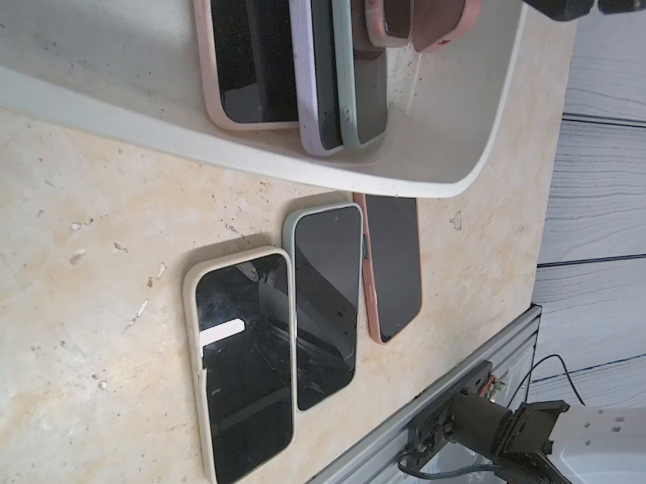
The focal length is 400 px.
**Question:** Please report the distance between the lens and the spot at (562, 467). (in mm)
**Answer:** 407 millimetres

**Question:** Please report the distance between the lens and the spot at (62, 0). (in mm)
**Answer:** 156 millimetres

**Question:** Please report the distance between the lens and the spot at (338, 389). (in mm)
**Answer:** 331 millimetres

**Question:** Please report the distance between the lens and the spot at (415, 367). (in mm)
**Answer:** 441 millimetres

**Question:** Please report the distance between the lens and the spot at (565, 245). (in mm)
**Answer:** 683 millimetres

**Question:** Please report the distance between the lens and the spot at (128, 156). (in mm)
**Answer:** 188 millimetres

